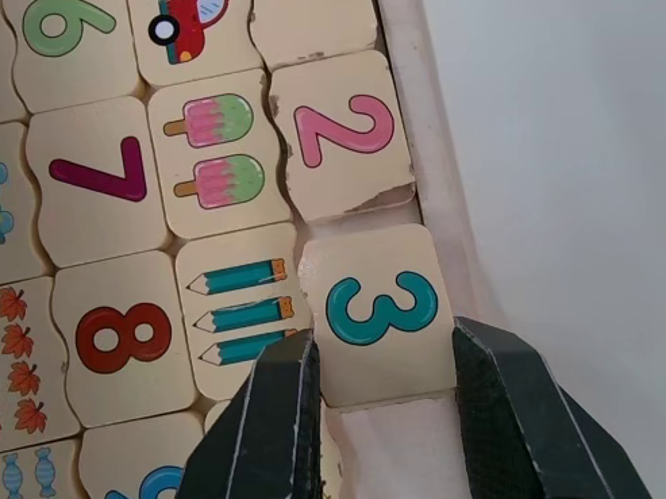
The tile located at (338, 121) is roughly 26mm across.
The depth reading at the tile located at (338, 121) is 116mm.
